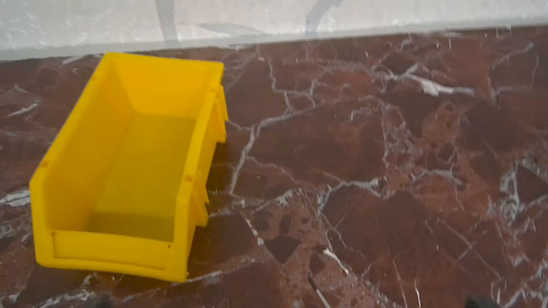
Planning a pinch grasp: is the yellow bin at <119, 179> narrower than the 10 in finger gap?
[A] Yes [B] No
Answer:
[A]
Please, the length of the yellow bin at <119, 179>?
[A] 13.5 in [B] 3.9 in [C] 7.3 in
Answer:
[C]
